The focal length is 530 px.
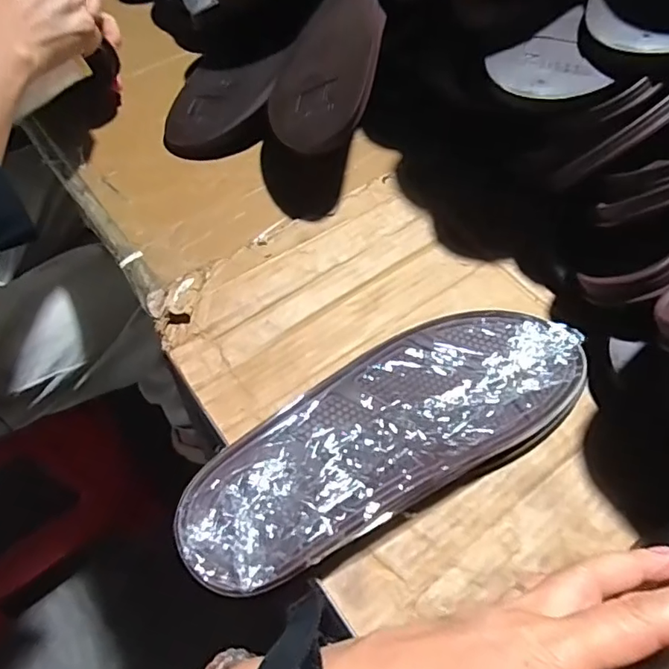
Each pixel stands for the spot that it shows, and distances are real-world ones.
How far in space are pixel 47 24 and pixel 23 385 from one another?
0.360 meters

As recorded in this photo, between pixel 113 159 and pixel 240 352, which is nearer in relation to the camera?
pixel 240 352

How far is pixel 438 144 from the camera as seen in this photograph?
0.465 m

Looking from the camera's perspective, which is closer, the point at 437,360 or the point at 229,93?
the point at 437,360

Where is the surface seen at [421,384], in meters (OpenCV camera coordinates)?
(0.056, 0.031, 0.358)

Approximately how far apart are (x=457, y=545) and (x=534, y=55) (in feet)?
1.043

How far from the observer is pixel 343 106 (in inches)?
15.07

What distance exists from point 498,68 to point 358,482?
28.2 centimetres

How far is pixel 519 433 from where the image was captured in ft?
1.102

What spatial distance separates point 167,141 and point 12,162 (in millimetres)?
274

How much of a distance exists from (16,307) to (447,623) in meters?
0.527

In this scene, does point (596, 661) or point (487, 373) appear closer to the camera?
point (596, 661)

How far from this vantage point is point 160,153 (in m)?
0.483

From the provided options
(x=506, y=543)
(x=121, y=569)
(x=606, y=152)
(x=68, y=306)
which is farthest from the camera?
(x=121, y=569)

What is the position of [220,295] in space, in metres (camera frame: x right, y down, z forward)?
(-0.085, -0.030, 0.394)

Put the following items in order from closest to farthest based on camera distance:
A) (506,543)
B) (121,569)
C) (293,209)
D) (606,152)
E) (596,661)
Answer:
(596,661) < (506,543) < (606,152) < (293,209) < (121,569)

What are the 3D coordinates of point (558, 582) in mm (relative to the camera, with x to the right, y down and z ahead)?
(97, 107, 249)

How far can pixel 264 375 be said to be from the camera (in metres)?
0.376

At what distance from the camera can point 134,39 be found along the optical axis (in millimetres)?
563

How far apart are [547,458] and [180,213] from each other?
1.089 ft

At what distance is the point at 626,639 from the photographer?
209 mm

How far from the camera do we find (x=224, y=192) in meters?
0.457

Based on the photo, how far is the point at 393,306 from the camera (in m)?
0.411
